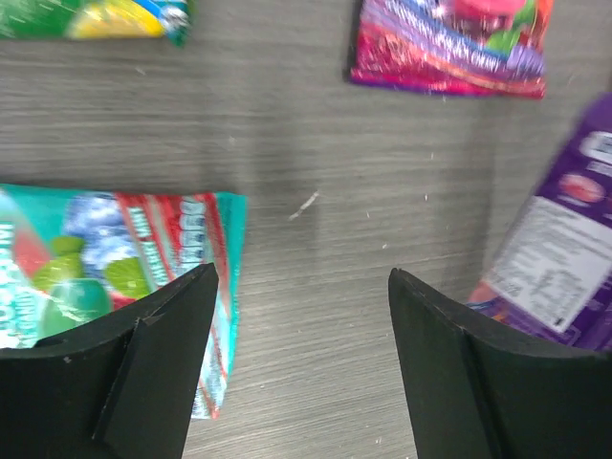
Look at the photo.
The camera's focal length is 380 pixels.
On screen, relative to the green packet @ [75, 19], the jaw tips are lower.
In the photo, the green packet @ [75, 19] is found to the left of the gripper.
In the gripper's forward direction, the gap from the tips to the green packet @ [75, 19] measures 8.3 cm.
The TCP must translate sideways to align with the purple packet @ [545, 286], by 13.6 cm right.
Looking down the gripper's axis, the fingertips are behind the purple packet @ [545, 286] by 2.7 cm.
